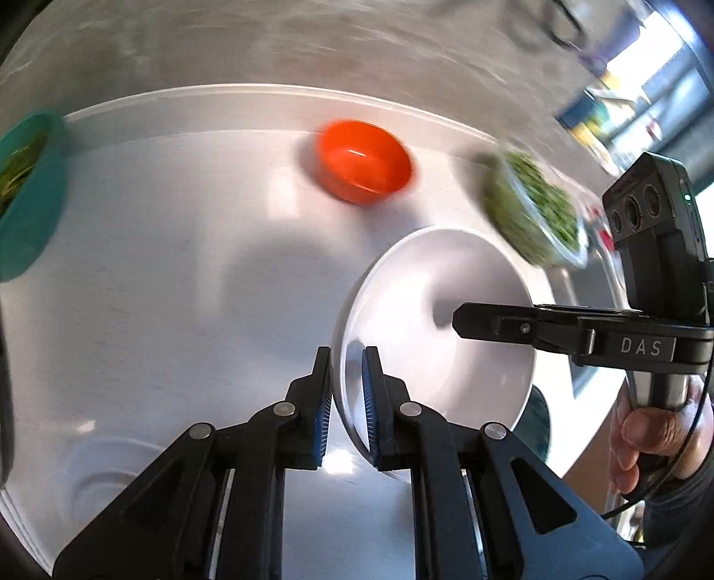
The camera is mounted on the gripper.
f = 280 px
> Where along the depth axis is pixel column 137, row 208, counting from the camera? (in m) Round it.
~0.21 meters
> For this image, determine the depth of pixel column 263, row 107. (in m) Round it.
~0.26 meters
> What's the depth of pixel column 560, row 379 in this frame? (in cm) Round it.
~33 centimeters
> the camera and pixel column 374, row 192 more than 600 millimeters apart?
no
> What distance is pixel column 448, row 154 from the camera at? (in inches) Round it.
~16 inches
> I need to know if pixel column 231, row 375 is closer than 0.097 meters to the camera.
no
